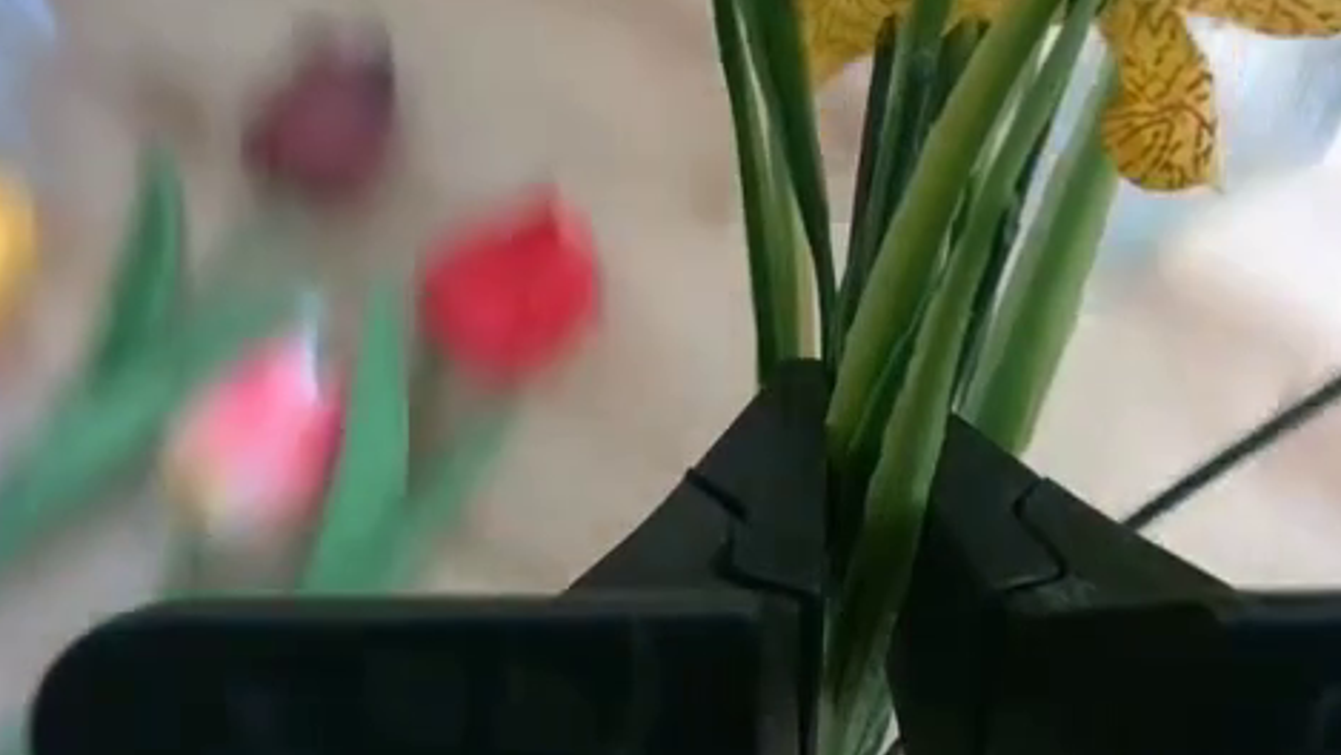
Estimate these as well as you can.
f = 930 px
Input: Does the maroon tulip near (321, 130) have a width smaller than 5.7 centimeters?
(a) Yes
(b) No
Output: a
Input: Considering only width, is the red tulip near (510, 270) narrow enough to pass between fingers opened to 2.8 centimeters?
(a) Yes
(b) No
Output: b
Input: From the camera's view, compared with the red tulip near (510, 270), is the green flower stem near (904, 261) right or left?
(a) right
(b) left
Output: a
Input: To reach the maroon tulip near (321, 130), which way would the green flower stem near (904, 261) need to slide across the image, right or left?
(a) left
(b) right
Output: a
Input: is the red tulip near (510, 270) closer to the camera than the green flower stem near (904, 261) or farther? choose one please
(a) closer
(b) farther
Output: b
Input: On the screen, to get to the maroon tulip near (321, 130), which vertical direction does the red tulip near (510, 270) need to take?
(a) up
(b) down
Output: a
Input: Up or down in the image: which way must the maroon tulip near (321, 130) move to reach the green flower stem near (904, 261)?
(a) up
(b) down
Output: b
